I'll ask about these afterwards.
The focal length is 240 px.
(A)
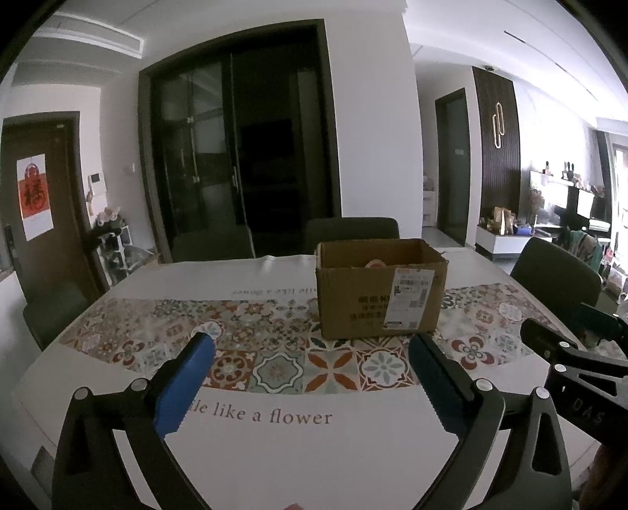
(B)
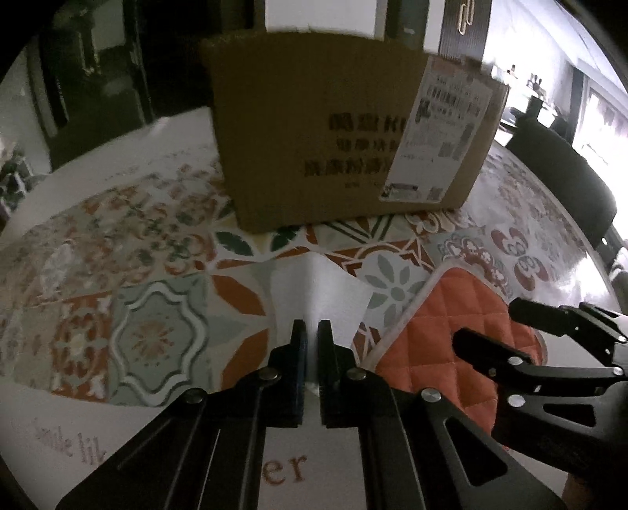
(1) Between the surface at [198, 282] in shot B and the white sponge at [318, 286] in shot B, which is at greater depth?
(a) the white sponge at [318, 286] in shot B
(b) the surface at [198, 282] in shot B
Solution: b
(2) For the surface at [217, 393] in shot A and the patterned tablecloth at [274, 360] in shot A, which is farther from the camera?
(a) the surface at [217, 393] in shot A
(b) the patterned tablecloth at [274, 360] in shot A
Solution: b
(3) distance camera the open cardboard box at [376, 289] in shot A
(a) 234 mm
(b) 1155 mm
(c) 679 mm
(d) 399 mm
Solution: d
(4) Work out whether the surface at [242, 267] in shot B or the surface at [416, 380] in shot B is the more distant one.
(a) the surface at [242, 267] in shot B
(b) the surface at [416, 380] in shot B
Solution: a
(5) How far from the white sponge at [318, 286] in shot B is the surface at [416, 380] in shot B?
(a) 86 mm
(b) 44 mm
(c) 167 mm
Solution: a
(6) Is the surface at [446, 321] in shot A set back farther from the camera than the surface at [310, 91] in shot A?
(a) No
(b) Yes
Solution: a
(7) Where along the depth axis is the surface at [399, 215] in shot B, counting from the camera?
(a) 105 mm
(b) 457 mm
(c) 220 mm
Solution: c
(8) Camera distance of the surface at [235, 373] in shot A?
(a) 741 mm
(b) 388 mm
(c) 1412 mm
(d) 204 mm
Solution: b
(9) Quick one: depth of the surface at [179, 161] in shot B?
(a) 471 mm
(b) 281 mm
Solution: b
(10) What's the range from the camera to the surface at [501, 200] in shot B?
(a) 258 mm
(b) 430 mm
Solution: a
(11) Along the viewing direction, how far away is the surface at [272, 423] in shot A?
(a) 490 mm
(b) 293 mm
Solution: b
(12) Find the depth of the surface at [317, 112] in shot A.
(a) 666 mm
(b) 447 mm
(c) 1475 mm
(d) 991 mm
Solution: c
